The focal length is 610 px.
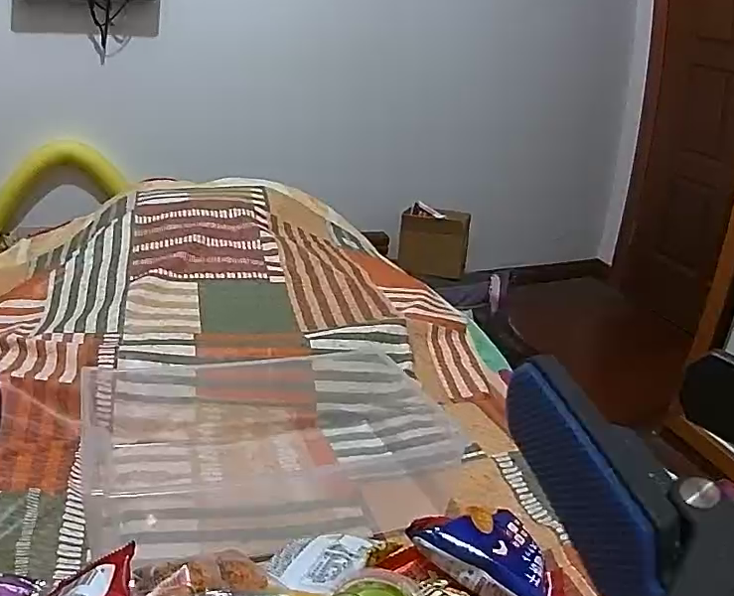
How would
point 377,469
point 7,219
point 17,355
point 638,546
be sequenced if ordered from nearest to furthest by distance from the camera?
1. point 638,546
2. point 377,469
3. point 17,355
4. point 7,219

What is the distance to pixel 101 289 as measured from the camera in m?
0.683

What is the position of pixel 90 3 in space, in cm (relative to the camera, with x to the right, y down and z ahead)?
(-73.0, -78.1, 137.5)

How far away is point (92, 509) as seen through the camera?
39.1 centimetres

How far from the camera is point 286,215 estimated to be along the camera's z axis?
0.933 m

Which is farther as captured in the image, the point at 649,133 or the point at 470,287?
the point at 649,133

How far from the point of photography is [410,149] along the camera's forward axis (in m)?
1.978

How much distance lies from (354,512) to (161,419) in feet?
0.668

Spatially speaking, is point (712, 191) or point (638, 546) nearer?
point (638, 546)

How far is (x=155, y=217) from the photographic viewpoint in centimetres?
82.0

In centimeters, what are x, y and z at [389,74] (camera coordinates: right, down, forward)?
(8.5, -69.3, 183.0)

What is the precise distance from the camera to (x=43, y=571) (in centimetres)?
32.7

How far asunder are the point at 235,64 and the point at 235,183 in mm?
821

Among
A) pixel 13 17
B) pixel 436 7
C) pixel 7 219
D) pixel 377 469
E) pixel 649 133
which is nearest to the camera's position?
pixel 377 469

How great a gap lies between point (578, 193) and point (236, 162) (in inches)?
56.09

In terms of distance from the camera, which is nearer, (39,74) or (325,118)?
(39,74)

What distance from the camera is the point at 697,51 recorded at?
1917mm

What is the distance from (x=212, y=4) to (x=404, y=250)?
0.908 metres

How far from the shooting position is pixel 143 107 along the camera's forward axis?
61.57 inches

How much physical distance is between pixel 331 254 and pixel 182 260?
8.55 inches

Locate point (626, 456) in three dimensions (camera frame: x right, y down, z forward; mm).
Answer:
(41, 26, 89)

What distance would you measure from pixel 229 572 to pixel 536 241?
2270mm

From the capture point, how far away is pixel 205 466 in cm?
46.6
